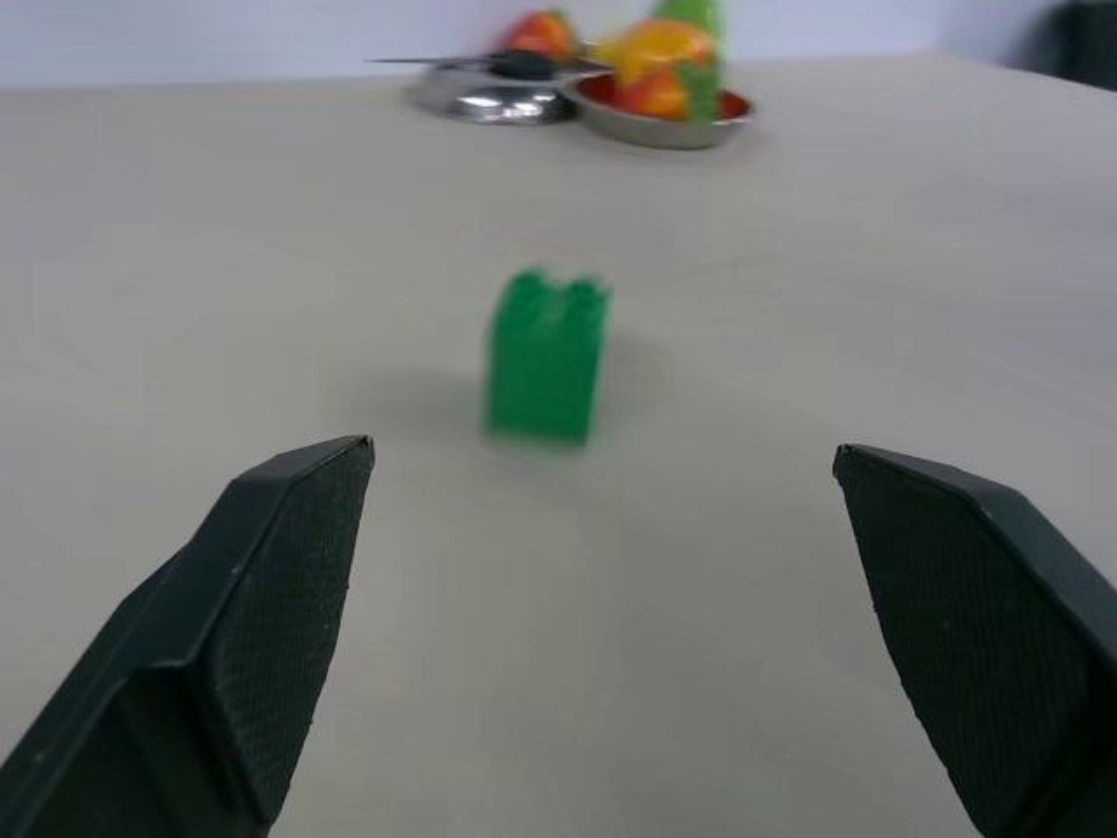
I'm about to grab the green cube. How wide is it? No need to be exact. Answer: Roughly 3 cm
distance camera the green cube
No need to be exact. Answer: Roughly 20 cm
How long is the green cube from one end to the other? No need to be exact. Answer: Roughly 5 cm
